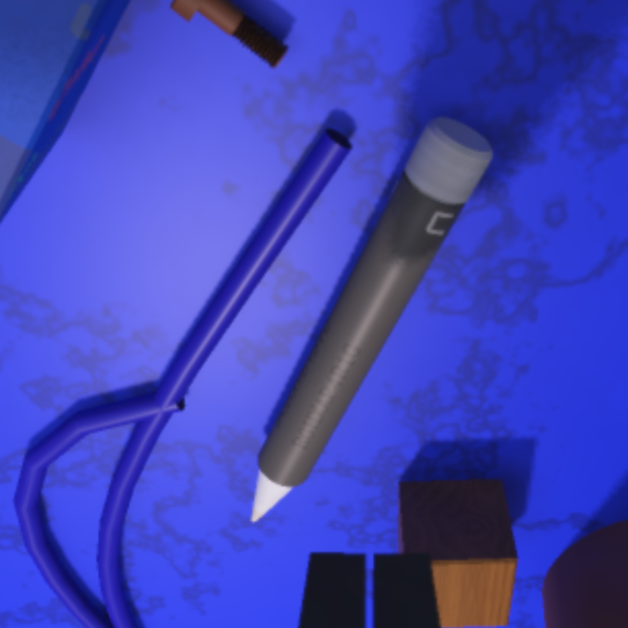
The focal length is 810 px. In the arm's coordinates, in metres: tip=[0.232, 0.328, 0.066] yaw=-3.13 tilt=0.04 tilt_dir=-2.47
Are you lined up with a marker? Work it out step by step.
Marker: pixel (372, 302)
Spot straight below the gripper: (363, 365)
Error right in the picture ≈ 0.001 m
Error up in the picture ≈ 0.016 m
Picture right, in the arm's axes = (cos(yaw), sin(yaw)) = (cos(-3.13), sin(-3.13)) = (-1.000, -0.012)
Picture up, in the arm's axes = (-sin(yaw), cos(yaw)) = (0.012, -1.000)
Move = error right · picture right + error up · picture up = 0.001 · (-1.000, -0.012) + 0.016 · (0.012, -1.000) = (-0.001, -0.016) m
New position = tip + move = (0.232, 0.328) + (-0.001, -0.016) = (0.231, 0.312) m
Distance to move = √((-0.001)² + (-0.016)²) = 0.016 m
Lined up (within 0.02 m)? 0.016 < 0.02, so yes
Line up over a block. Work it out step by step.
Block: pixel (462, 546)
Spot straight below the gripper: (363, 365)
Error right in the picture ≈ 0.023 m
Error up in the picture ≈ -0.050 m
Picture right, in the arm's axes = (cos(yaw), sin(yaw)) = (cos(-3.13), sin(-3.13)) = (-1.000, -0.012)
Picture up, in the arm's axes = (-sin(yaw), cos(yaw)) = (0.012, -1.000)
Move = error right · picture right + error up · picture up = 0.023 · (-1.000, -0.012) + (-0.050) · (0.012, -1.000) = (-0.024, 0.050) m
New position = tip + move = (0.232, 0.328) + (-0.024, 0.050) = (0.208, 0.378) m
Distance to move = √((-0.024)² + 0.050²) = 0.055 m
Lined up before the move (within 0.02 m)? 0.055 ≥ 0.02, so no
